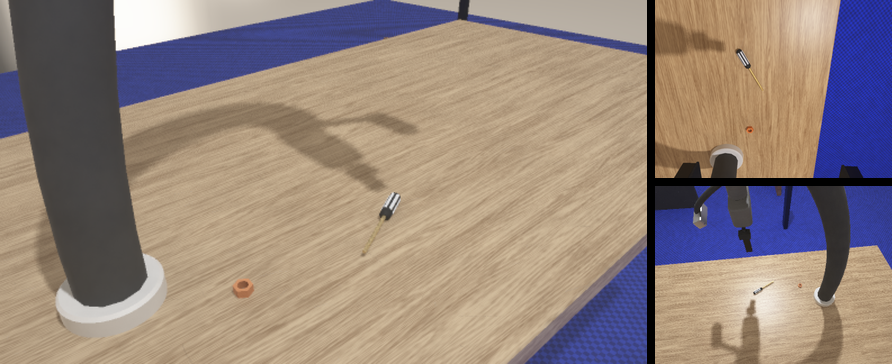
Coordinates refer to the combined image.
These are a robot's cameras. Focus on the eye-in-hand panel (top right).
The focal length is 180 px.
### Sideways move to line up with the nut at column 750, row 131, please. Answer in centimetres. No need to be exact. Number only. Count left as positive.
6

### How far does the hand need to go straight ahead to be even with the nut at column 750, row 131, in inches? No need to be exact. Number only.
12

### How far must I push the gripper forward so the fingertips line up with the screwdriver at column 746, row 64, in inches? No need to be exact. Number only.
11

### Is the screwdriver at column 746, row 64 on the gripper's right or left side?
left

